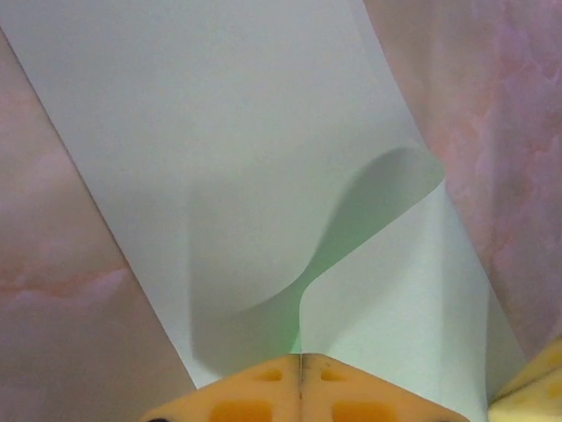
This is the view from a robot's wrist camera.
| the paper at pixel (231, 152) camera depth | 4.3in |
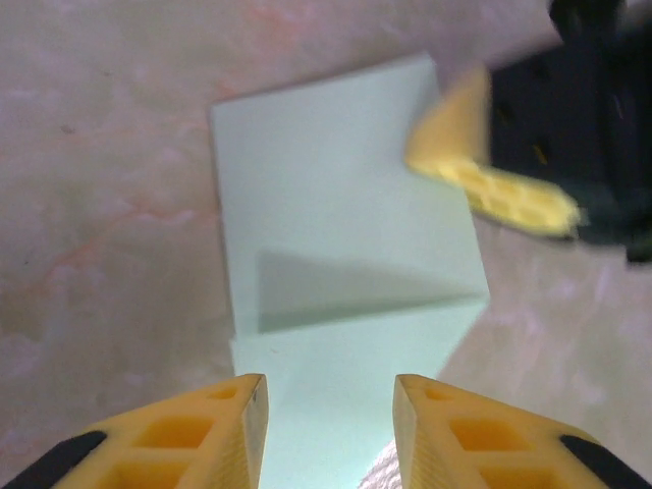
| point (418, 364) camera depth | 5.8in |
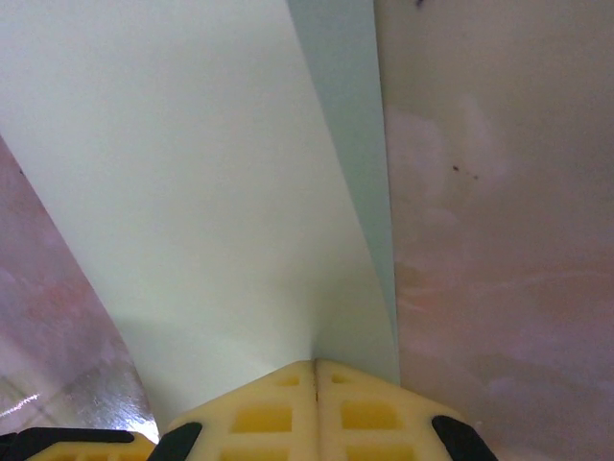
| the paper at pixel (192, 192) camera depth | 3.8in |
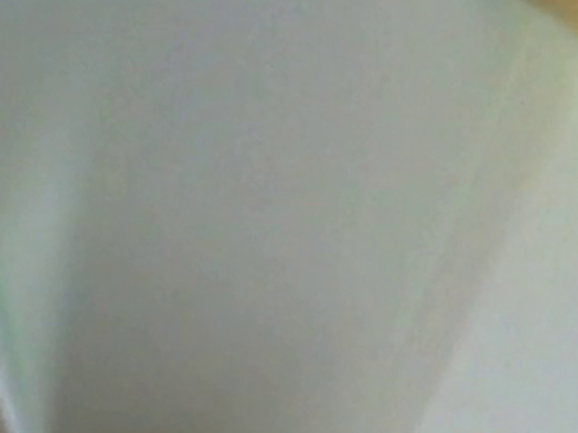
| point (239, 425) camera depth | 3.3in |
